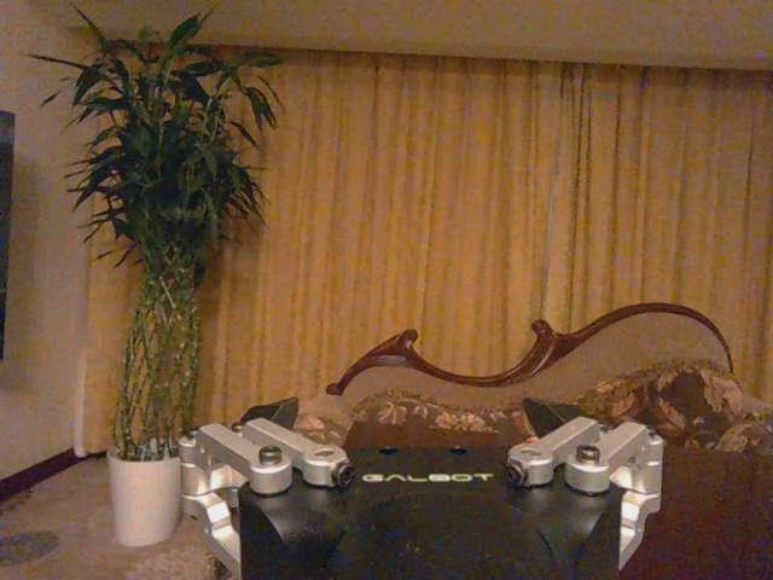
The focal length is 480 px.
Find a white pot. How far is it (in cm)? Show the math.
Position in the image: (144, 496)
Edges: (143, 461), (147, 545)
Size in pixels = √((147 − 143)² + (545 − 461)²) = 84 px
Real size ≈ 34.6 cm
Distance from the camera = focal length × real size ÷ size in pixels = 480 × 34.6 ÷ 84 = 197.7 cm
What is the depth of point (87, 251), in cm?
257.2
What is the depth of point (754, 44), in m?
2.20
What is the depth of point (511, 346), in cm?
254.3
